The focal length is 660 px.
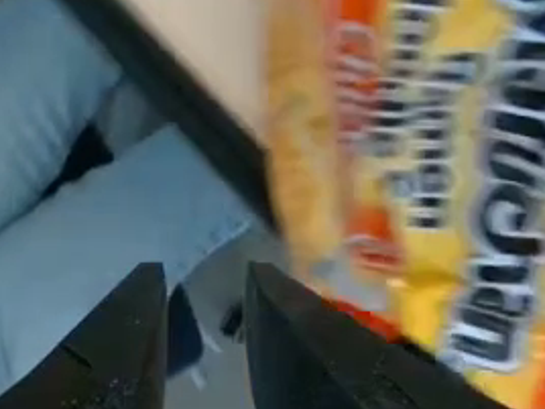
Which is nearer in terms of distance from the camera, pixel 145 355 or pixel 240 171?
pixel 145 355

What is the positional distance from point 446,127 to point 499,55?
0.01 m

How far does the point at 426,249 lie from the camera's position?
0.13m

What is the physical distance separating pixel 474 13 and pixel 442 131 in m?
0.02

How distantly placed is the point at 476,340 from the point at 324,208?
1.89 inches

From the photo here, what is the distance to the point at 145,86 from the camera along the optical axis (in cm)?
23.1

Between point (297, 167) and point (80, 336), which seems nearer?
point (80, 336)

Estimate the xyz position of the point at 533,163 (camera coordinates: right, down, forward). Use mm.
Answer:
(43, -7, 121)

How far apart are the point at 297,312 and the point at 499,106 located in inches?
2.21

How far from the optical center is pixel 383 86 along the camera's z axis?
131mm

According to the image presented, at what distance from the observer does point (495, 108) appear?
0.12 meters

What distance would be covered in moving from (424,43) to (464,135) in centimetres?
1.8

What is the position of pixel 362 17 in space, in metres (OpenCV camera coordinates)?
(0.017, -0.037, 0.133)

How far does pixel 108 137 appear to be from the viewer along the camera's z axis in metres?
0.63

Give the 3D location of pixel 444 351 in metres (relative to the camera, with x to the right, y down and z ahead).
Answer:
(0.033, 0.028, 0.137)

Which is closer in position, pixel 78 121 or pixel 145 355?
pixel 145 355

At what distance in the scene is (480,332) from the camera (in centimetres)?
13.3

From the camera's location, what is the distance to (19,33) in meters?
0.60

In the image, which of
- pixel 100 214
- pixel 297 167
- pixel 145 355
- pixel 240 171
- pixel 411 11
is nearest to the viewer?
pixel 145 355

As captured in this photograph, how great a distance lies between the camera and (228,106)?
0.22 metres

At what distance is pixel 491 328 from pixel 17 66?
56.4 cm

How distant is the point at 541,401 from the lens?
135mm

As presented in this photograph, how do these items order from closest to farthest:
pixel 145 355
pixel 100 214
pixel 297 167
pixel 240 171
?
1. pixel 145 355
2. pixel 297 167
3. pixel 240 171
4. pixel 100 214
